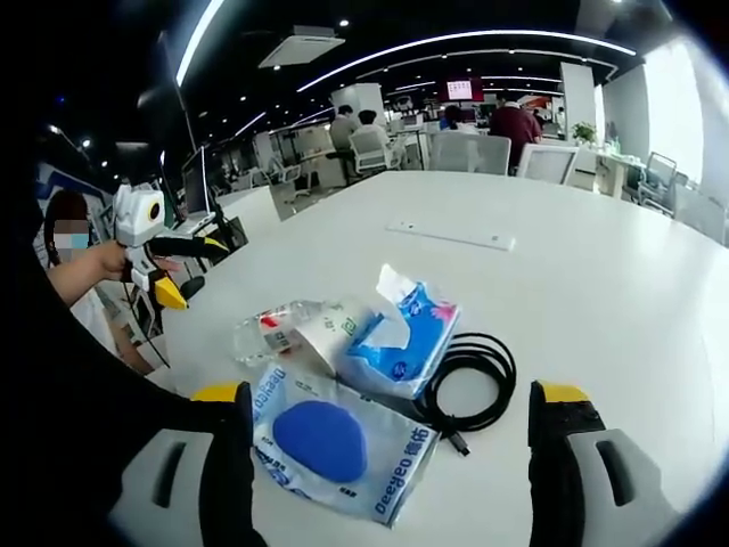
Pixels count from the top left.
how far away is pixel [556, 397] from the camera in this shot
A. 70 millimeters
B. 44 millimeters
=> A
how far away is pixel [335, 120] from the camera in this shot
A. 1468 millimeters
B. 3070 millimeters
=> B
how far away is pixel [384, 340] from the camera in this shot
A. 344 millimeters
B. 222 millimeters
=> B
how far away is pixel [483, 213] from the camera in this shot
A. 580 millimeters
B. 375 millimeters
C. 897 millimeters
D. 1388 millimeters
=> A
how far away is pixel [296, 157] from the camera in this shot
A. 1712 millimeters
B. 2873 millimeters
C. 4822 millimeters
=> C
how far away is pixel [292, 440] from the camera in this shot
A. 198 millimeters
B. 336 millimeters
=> A
